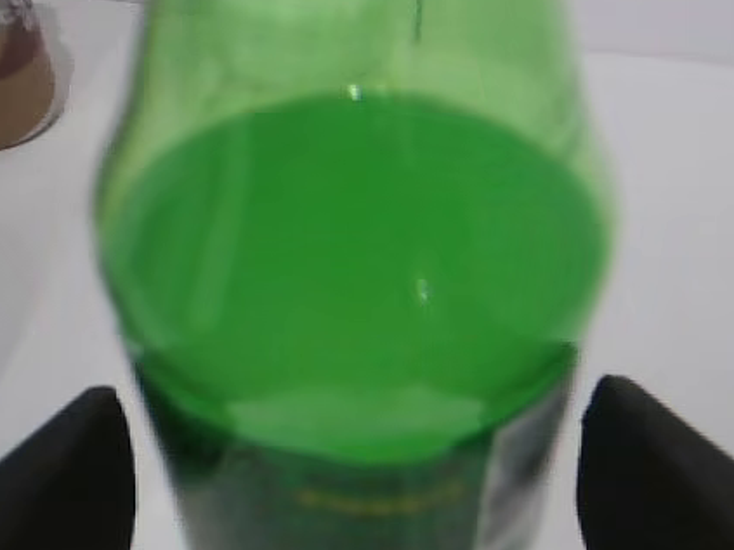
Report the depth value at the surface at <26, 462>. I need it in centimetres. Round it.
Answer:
10
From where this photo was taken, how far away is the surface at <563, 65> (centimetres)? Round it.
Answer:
37
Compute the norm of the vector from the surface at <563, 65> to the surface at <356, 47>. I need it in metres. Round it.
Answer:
0.09
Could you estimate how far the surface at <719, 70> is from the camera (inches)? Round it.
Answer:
15
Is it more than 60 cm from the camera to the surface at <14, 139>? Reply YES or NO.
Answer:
NO
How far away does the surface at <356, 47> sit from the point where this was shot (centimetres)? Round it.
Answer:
37
